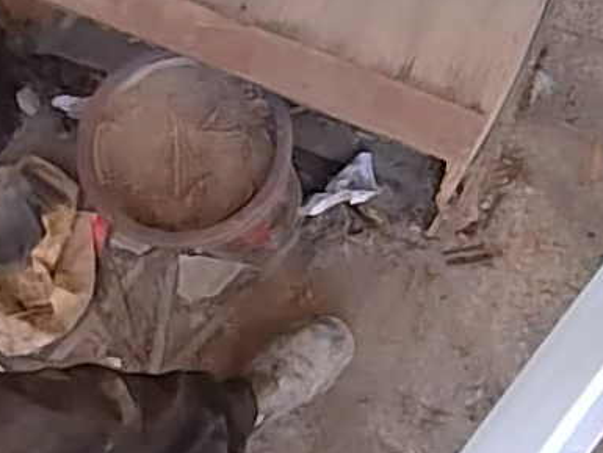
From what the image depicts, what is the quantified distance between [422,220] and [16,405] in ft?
2.420

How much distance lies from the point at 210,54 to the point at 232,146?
0.163 m

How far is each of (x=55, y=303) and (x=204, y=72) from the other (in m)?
0.457

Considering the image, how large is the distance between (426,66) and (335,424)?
562mm

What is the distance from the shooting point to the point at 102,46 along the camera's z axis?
1.451 meters

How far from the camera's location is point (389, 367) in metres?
1.271

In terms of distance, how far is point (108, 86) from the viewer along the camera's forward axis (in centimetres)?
113.5

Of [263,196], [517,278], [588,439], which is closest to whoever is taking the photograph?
[588,439]

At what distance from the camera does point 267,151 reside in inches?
43.65

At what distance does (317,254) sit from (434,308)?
0.195 meters

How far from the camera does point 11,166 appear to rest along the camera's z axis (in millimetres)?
1410

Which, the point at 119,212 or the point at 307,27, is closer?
the point at 307,27

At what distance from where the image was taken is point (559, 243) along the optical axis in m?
1.289

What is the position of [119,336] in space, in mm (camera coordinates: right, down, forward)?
(-265, 162, 1354)

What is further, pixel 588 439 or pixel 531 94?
pixel 531 94

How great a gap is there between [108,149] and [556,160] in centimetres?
65.8

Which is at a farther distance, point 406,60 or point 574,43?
point 574,43

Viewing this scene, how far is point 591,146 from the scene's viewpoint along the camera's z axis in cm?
132.4

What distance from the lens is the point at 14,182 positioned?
1.384 meters

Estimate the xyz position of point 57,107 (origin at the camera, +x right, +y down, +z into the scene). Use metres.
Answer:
(-0.376, -0.185, 1.442)

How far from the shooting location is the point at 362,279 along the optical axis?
133.0 cm

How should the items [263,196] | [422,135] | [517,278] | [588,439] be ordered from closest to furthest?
[588,439] → [422,135] → [263,196] → [517,278]

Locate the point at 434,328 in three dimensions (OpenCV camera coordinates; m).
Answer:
(0.196, 0.150, 1.289)
